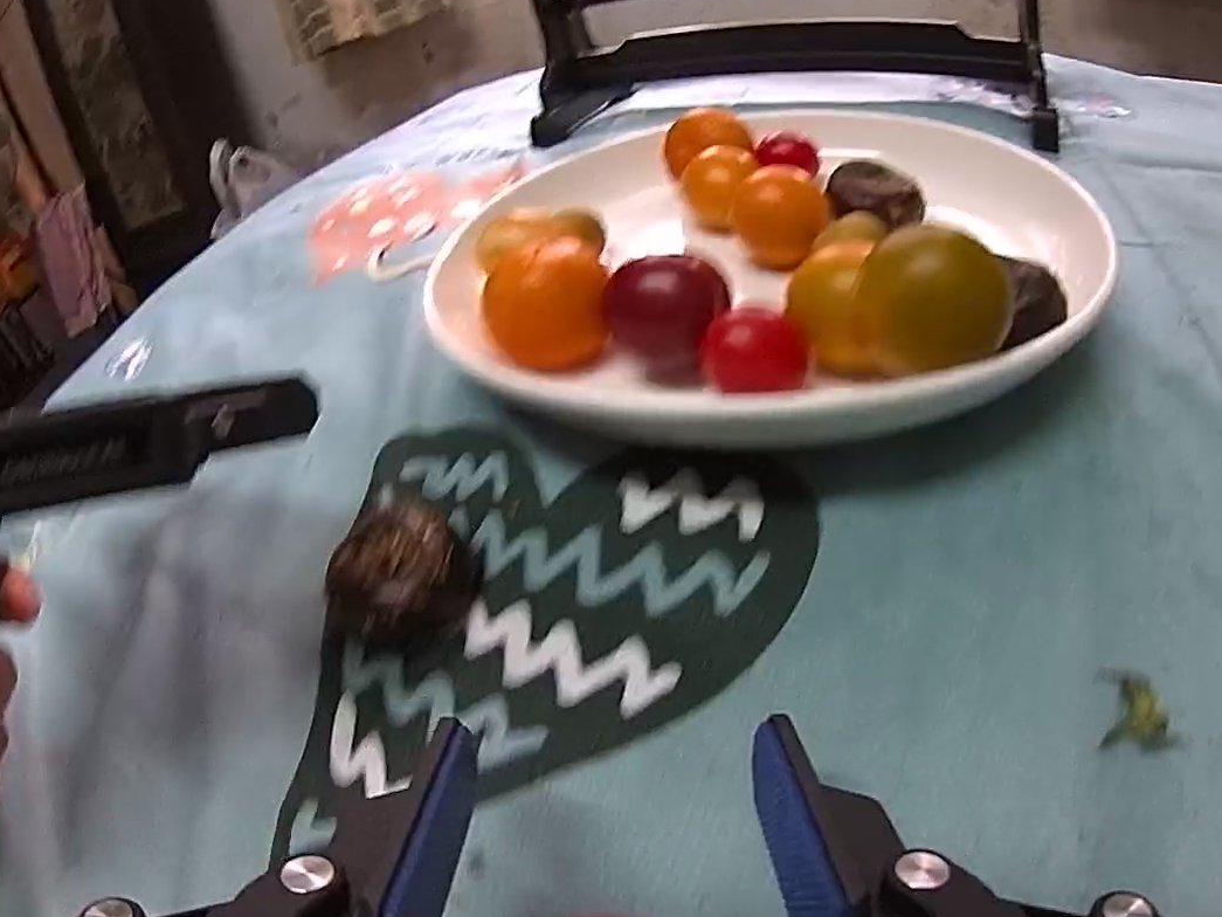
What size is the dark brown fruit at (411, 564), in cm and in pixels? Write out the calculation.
True span ≈ 4.1 cm
Endpoints: (360, 644), (445, 512)
Span in pixels = √((445 − 360)² + (644 − 512)²) = 157 px
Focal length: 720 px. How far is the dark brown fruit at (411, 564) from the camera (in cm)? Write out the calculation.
Distance from the camera = focal length × true span / span in pixels = 720 × 4.1 / 157 = 18.8 cm
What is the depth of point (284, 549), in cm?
22.0
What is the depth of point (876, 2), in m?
0.765
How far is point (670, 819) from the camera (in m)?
0.137
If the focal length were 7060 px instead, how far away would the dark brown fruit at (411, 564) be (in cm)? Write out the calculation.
Distance from the camera = focal length × true span / span in pixels = 7060 × 4.1 / 157 = 184.4 cm
